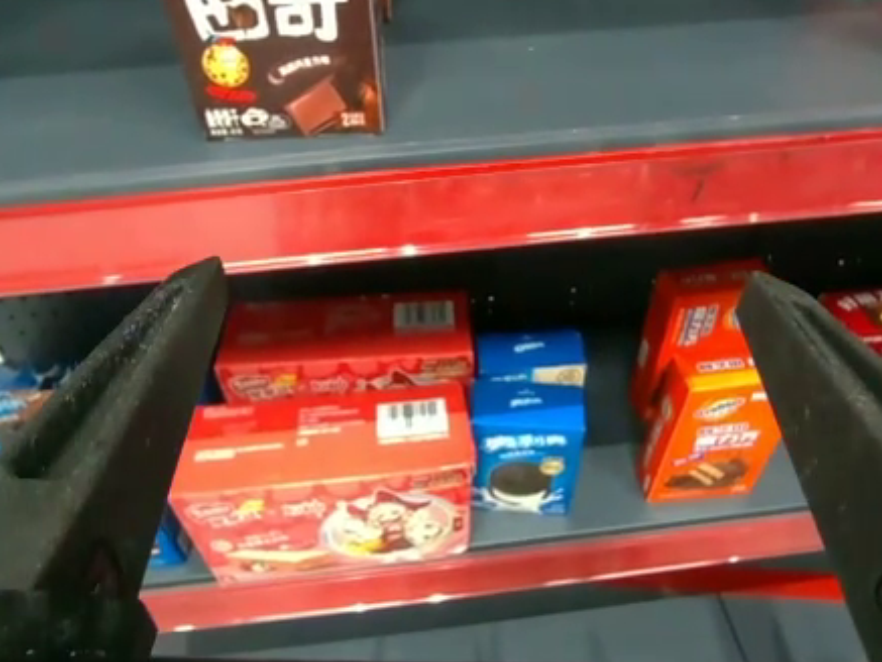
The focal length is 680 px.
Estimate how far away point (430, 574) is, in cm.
62.2
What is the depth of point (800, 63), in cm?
36.9
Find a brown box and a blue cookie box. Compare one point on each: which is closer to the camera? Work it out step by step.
Brown box: pixel (279, 35), depth ~ 29.0 cm
Blue cookie box: pixel (525, 449), depth ~ 57.5 cm
Compare the depths: 29.0 < 57.5
Closer: brown box
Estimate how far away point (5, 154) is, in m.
0.33
